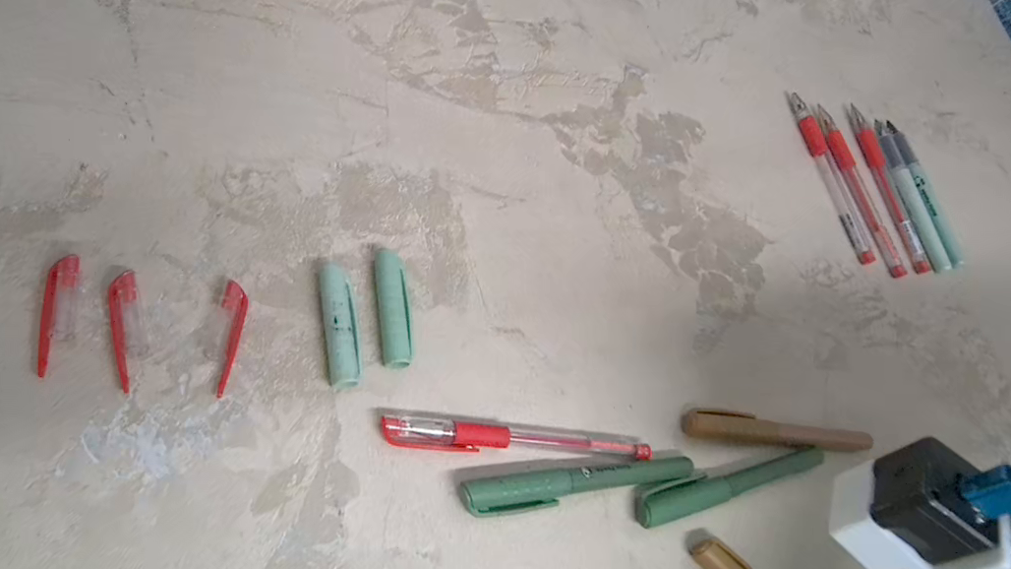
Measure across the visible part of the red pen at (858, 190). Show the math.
True size ≈ 13.7 cm
Opposite edges: (819, 107), (900, 276)
Apparent size = √((900 - 819)² + (276 - 107)²) = 187 px
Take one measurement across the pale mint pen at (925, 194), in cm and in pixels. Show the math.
True size ≈ 11.8 cm
Opposite edges: (890, 123), (960, 265)
Apparent size = √((960 - 890)² + (265 - 123)²) = 158 px
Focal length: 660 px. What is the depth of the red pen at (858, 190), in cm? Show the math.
Depth = focal length · true size / apparent size = 660 · 13.7 / 187 = 48.4 cm
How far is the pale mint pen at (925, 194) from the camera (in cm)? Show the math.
Depth = focal length · true size / apparent size = 660 · 11.8 / 158 = 49.3 cm
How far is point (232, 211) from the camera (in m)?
0.334
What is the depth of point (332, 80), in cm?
38.4
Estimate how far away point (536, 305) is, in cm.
37.3
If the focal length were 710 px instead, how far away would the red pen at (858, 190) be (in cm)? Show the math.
Depth = focal length · true size / apparent size = 710 · 13.7 / 187 = 52.0 cm
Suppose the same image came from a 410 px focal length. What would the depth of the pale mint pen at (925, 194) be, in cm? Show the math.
Depth = focal length · true size / apparent size = 410 · 11.8 / 158 = 30.6 cm
